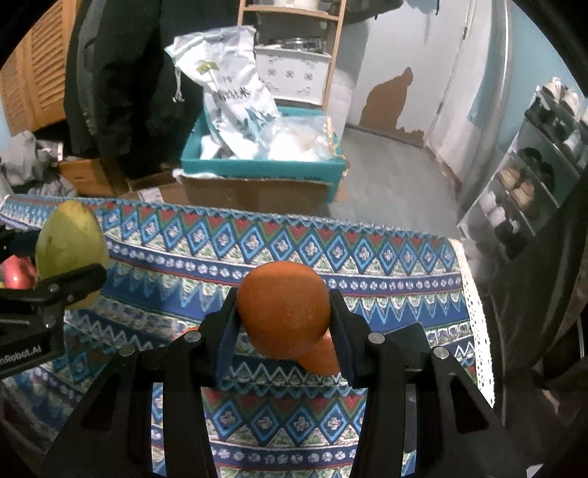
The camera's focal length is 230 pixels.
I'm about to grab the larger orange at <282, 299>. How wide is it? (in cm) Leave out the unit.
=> 4.1
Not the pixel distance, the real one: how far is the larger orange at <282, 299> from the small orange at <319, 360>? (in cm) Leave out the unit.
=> 12.8
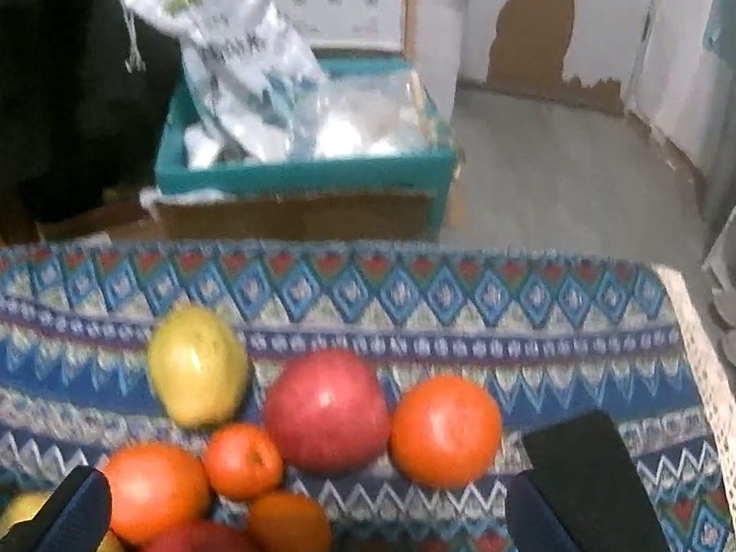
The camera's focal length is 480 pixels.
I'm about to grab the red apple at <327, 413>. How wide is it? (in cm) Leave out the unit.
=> 6.4
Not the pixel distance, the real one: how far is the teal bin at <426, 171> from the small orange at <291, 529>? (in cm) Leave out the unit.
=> 43.7
